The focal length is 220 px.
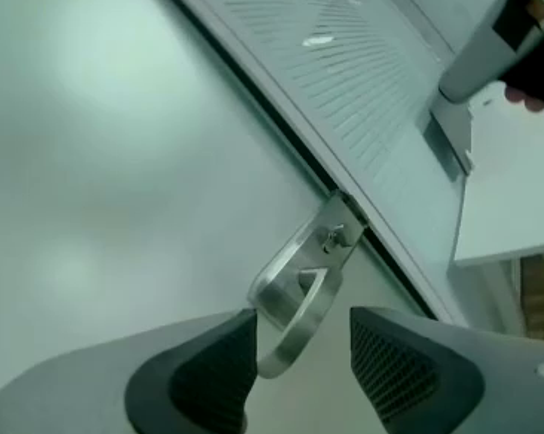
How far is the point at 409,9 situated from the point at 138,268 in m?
2.261

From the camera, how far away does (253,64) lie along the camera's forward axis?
27.3 centimetres

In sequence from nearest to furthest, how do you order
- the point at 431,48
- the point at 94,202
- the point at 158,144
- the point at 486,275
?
1. the point at 94,202
2. the point at 158,144
3. the point at 486,275
4. the point at 431,48

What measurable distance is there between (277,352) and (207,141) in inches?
8.78

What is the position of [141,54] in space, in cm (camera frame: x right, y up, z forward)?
(-17.2, 20.4, 22.9)

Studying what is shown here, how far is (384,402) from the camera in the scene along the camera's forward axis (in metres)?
0.067

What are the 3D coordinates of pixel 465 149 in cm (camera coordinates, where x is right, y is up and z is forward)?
(60.0, 20.7, 52.9)

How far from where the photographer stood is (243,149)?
0.883ft

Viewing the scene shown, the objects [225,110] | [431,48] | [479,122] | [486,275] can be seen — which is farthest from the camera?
[431,48]

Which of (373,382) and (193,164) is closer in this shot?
(373,382)

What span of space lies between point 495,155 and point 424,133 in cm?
24.0

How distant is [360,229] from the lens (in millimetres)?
279

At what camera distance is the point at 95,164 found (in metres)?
0.190

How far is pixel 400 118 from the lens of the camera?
1.563ft

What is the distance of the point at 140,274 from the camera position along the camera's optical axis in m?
0.191

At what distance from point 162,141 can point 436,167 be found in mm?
630

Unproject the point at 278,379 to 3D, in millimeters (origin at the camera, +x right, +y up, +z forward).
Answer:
(4, -180, 220)

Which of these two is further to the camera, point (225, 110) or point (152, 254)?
point (225, 110)

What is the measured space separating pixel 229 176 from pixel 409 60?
91.5 cm

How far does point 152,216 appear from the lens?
0.207 m

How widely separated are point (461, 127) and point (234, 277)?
845 mm

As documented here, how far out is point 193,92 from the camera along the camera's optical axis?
0.254m

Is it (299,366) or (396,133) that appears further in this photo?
(396,133)
